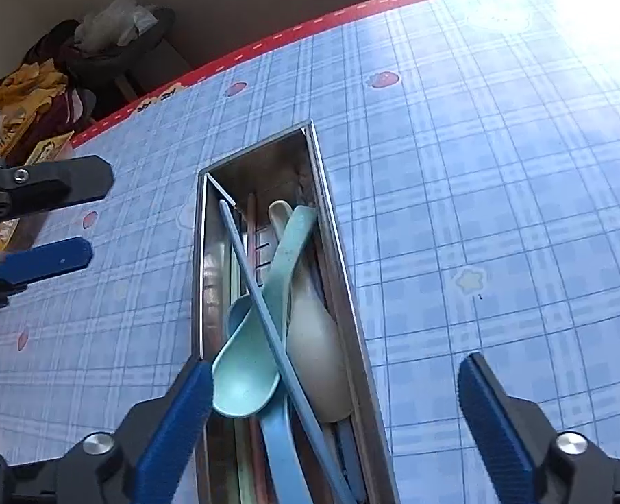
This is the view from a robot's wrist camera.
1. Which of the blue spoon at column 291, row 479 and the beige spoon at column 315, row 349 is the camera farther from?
The beige spoon
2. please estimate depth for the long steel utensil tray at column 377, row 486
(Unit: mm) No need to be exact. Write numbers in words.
One hundred fifty-one millimetres
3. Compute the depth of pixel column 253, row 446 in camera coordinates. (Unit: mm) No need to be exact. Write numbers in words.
Two hundred fifteen millimetres
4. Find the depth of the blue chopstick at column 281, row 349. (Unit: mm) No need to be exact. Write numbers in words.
Two hundred sixteen millimetres
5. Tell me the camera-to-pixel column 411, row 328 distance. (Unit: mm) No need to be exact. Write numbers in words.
Two hundred twenty-three millimetres
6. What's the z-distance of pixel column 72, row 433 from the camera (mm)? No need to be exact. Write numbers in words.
Two hundred eighty-eight millimetres
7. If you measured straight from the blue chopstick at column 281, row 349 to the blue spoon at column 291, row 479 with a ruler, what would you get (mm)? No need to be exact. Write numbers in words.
Sixty-eight millimetres
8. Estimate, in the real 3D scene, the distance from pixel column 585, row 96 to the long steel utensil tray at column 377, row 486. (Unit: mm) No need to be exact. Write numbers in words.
Two hundred ninety millimetres
